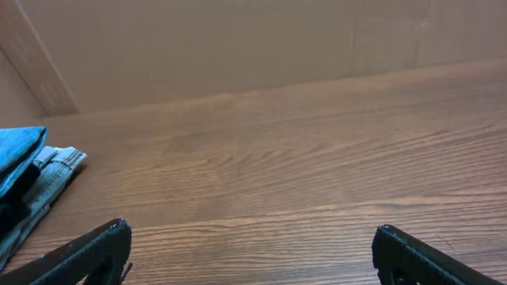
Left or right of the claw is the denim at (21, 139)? left
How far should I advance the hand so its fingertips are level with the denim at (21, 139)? 8.7 inches
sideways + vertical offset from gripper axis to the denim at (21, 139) left by 11.6 inches and down by 2.6 inches
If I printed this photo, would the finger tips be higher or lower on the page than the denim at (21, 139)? lower
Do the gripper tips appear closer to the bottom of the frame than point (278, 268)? no
